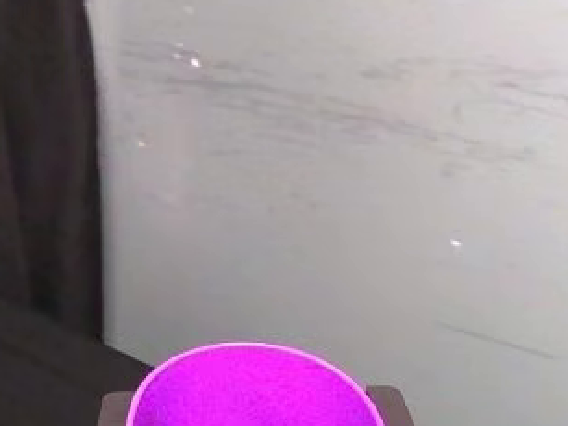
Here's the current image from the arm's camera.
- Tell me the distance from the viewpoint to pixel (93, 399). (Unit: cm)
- 52 cm.
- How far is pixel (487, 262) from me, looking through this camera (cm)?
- 71 cm.
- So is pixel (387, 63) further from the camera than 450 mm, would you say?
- Yes.
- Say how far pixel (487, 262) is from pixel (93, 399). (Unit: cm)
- 39 cm.
